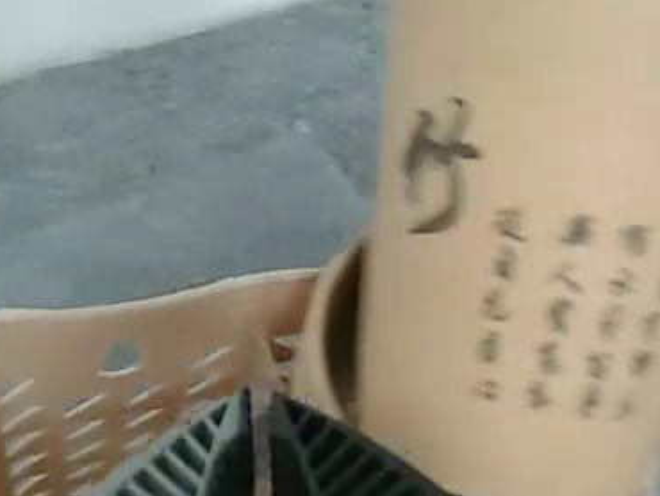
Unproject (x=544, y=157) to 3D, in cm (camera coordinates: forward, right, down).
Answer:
(12.7, 3.3, -1.4)

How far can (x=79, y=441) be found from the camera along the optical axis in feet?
0.627

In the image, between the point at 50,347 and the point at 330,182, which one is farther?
the point at 330,182

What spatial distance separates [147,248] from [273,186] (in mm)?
75

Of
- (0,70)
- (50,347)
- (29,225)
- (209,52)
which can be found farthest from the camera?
(209,52)

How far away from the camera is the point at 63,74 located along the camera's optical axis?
419 millimetres

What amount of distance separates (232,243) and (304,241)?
1.37 inches

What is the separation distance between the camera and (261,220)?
392 millimetres

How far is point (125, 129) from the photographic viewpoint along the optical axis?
40.7 cm

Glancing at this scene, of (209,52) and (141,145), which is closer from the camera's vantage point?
(141,145)

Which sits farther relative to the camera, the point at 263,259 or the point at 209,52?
the point at 209,52

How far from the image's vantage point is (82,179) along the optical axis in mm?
381

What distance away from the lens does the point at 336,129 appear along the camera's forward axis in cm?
44.1

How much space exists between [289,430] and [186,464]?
16 millimetres

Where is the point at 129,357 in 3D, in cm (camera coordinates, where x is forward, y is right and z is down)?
(18.7, -4.7, 2.6)

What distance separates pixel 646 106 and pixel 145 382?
12.3cm

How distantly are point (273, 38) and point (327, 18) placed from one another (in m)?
0.042

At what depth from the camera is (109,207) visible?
1.231 ft

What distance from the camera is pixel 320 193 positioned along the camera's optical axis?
41.1 cm

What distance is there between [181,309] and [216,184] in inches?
9.00

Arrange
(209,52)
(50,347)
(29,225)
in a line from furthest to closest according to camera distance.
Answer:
(209,52)
(29,225)
(50,347)

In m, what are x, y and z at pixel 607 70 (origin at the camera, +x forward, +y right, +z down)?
(0.121, 0.041, -0.026)

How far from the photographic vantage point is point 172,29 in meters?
0.452
